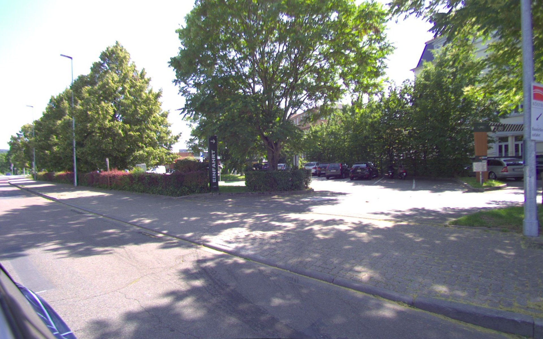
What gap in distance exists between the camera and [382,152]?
24961mm

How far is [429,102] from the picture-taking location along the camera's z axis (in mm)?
19086

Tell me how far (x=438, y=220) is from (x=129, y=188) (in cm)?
1539

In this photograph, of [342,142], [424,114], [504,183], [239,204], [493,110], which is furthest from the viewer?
[342,142]

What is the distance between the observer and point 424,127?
19.0 m

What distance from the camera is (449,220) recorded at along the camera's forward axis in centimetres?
653

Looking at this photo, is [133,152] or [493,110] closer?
[493,110]

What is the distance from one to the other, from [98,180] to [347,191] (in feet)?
54.5

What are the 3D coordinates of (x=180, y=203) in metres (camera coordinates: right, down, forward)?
(-3.52, 1.39, 11.45)

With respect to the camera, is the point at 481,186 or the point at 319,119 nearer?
the point at 481,186

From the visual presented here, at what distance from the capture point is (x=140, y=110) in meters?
22.4

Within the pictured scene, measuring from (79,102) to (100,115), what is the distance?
273cm

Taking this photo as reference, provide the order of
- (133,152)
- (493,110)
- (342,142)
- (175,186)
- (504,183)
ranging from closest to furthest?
(175,186), (504,183), (493,110), (133,152), (342,142)

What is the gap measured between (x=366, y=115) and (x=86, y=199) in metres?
24.5

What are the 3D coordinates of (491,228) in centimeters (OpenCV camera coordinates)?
(444, 116, 559)

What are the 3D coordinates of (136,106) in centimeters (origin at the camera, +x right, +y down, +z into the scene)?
(-1053, -484, 2277)

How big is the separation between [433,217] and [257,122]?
947 centimetres

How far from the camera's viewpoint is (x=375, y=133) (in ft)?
78.6

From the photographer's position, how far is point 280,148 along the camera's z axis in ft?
52.5

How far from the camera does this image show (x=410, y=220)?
670cm

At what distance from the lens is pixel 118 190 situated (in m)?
17.3

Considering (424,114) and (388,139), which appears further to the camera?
(388,139)

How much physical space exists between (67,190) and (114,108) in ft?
22.5
